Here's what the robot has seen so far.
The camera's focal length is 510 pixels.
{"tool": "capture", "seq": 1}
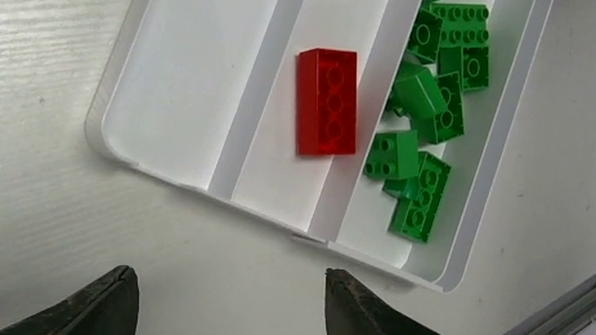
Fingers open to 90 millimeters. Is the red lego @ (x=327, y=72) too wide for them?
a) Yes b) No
b
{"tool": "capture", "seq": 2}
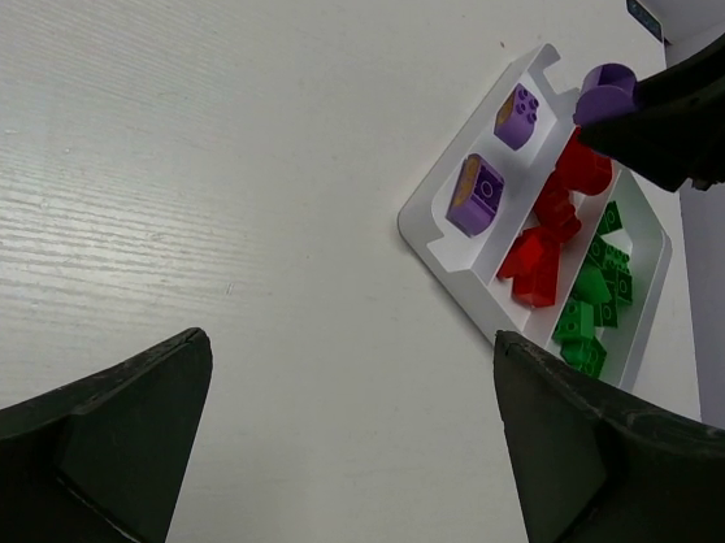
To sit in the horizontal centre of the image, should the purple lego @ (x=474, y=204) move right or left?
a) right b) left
b
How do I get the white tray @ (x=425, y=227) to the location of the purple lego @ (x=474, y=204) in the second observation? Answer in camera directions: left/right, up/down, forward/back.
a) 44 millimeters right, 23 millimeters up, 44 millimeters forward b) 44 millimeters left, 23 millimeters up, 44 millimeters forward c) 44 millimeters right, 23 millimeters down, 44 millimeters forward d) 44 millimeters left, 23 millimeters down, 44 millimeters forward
a
